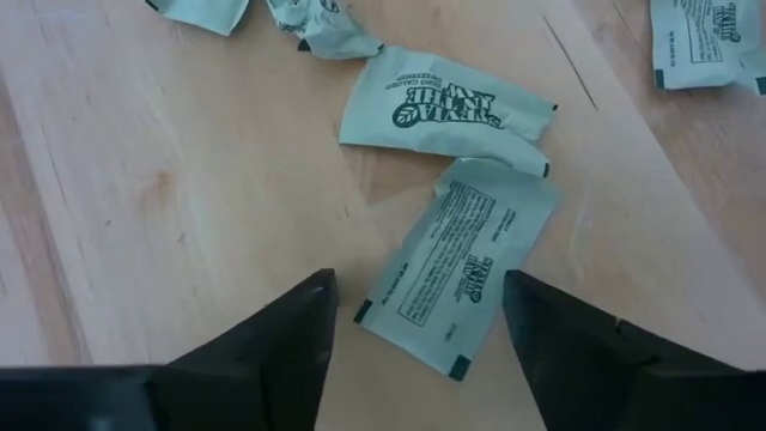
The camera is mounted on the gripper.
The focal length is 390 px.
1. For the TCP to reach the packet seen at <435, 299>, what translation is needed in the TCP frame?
3 mm to the right, 1 mm down, 4 mm back
